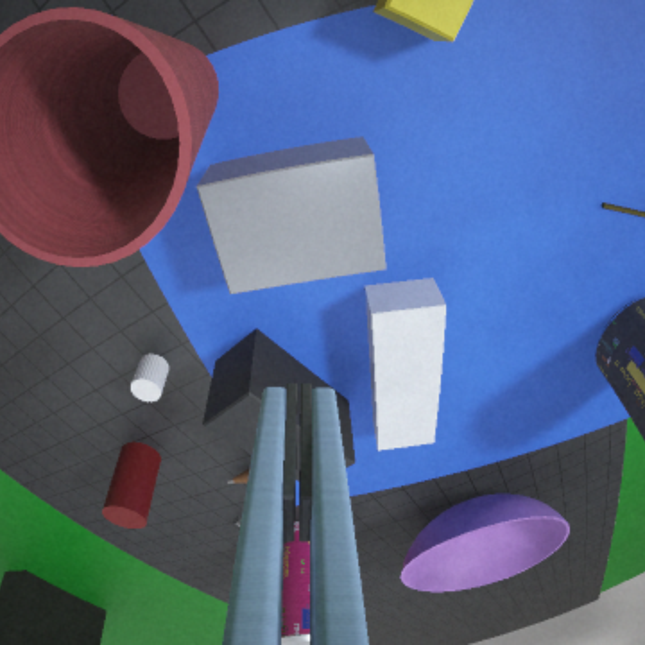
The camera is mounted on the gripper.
I need to move sideways to line up with the cylinder seen at <133, 486>, and the move is 126 mm left.
The forward distance from the fingertips along the gripper's axis to the block seen at <294, 214> is 106 mm.
To grasp the block seen at <405, 361>, the jaws have to slide right.
Straight-line range from the fingertips to the hex key: 241 mm.
The gap from the gripper tips to the block seen at <246, 386> is around 129 mm.
